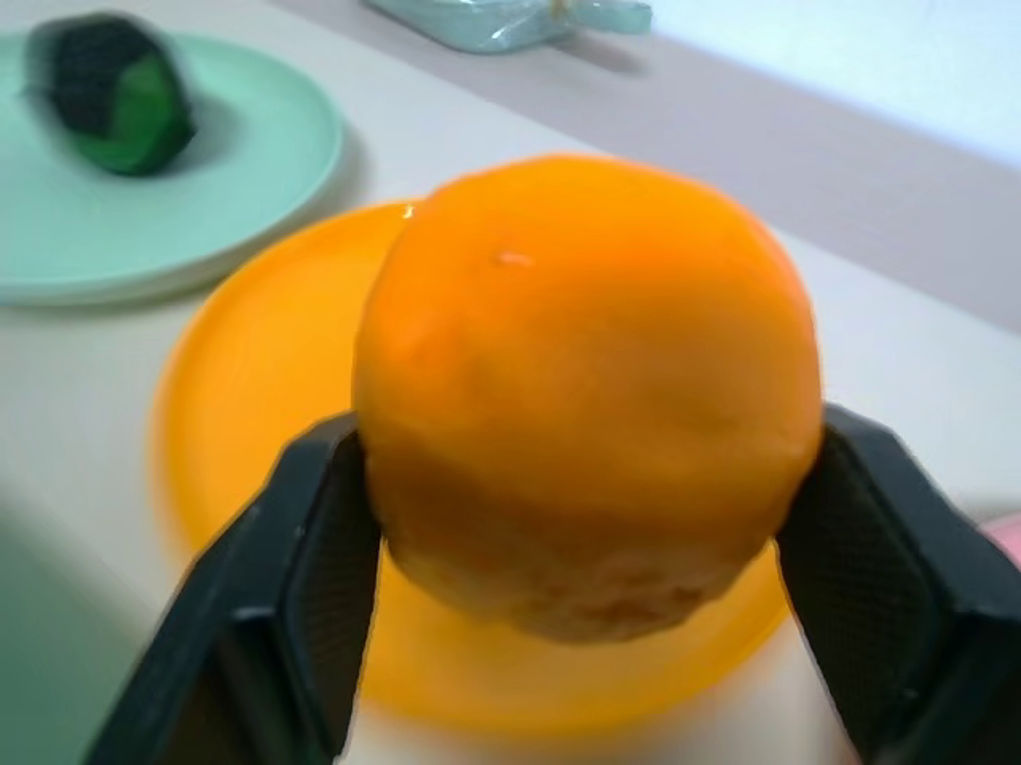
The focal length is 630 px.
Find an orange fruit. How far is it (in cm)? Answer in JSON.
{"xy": [586, 391], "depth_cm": 6.7}
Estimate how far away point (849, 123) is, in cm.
42.8
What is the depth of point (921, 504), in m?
0.065
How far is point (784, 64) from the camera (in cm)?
46.5
